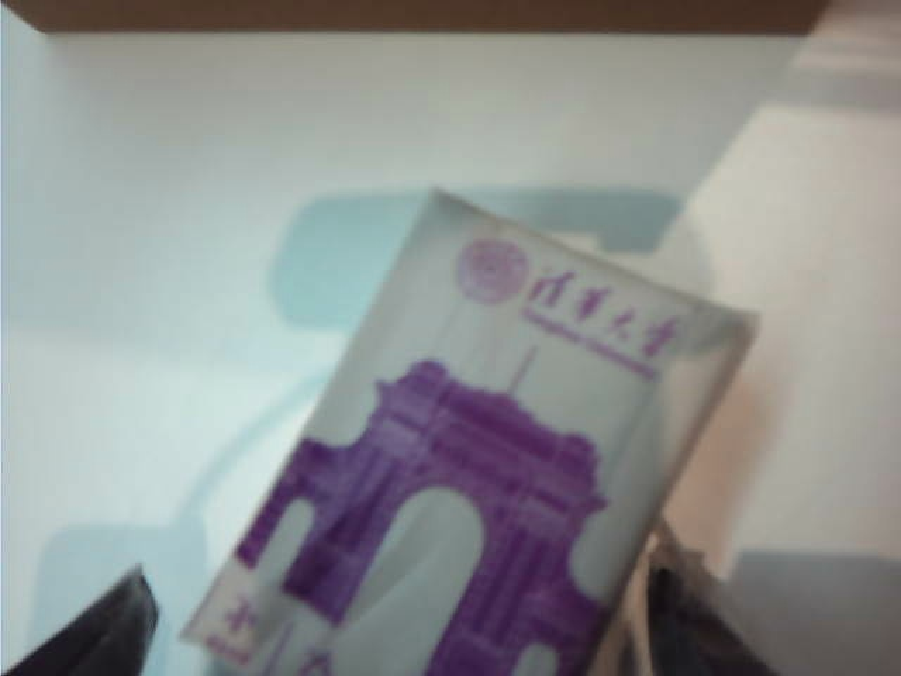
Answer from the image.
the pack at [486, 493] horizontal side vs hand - right
